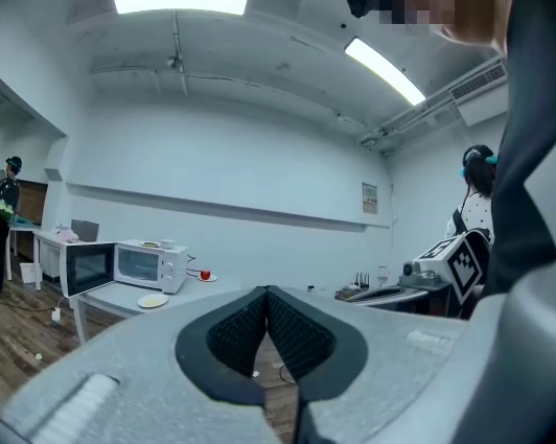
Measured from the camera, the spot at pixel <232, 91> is 1.83 m away.
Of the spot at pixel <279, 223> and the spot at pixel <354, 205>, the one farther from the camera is the spot at pixel <354, 205>.
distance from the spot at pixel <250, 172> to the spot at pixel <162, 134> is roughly 1.34 m
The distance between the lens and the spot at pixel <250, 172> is 2.03 m.
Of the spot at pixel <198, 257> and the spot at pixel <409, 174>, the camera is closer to the spot at pixel <198, 257>.
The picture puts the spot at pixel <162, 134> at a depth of 1.63 m.
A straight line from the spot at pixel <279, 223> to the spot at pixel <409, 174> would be 2.84 m long.
